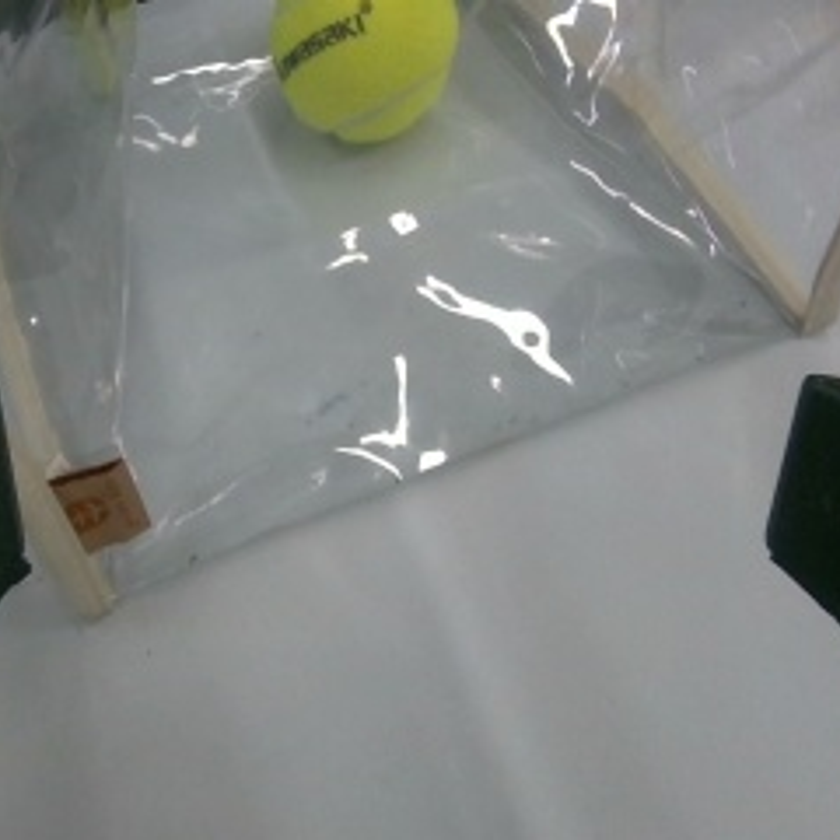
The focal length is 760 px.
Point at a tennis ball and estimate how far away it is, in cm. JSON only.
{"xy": [362, 50], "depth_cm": 24.7}
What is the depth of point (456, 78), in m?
0.308
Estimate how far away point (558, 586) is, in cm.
21.3
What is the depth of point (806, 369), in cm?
23.9
